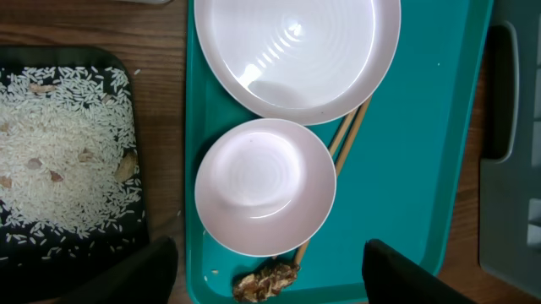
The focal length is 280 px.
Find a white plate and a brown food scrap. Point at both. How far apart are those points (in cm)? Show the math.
White plate: at (299, 53), depth ~ 25.5 cm
Brown food scrap: at (124, 172), depth ~ 24.1 cm
Difference across the image ~ 19.0 cm
Depth difference = 25.5 - 24.1 = 1.4 cm
Distance = sqrt(difference across the image**2 + depth difference**2) = sqrt(19.0**2 + 1.4**2) = 19.1 cm
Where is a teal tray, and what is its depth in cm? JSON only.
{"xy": [401, 172], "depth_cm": 31.1}
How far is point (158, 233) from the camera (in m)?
0.26
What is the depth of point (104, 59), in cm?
22.3
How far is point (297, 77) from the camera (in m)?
0.26
